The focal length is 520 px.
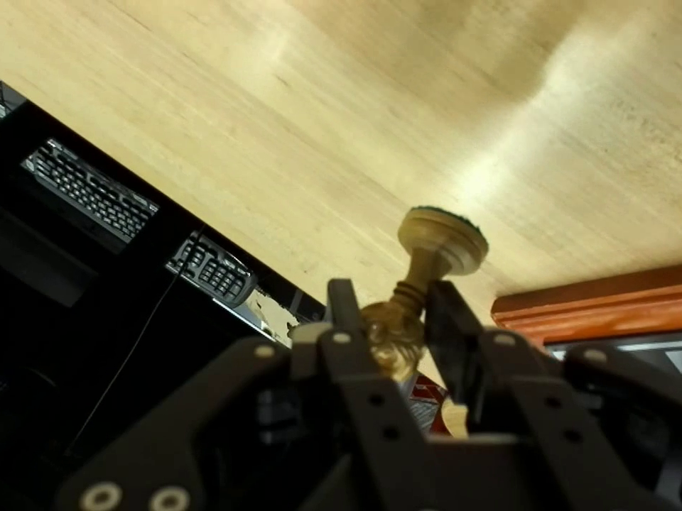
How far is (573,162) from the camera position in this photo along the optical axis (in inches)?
8.08

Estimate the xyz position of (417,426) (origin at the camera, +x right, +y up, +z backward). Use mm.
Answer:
(13, -29, -90)

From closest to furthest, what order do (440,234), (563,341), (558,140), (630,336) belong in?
(440,234)
(558,140)
(630,336)
(563,341)

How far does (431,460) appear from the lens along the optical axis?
0.262 feet

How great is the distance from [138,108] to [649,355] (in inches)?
11.16

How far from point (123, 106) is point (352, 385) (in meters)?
0.263

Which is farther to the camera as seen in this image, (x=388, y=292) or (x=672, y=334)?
(x=388, y=292)

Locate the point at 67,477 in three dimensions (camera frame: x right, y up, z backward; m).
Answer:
(-0.348, -0.283, -0.637)

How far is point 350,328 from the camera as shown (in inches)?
5.18

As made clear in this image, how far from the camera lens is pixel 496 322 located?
0.270 meters

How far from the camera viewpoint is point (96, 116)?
31.7 cm

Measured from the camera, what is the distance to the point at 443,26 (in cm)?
18.8

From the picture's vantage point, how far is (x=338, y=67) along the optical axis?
21.7cm

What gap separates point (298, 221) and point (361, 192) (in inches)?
2.16

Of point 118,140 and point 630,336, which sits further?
point 118,140

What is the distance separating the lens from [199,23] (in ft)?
0.758

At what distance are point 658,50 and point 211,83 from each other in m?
0.184
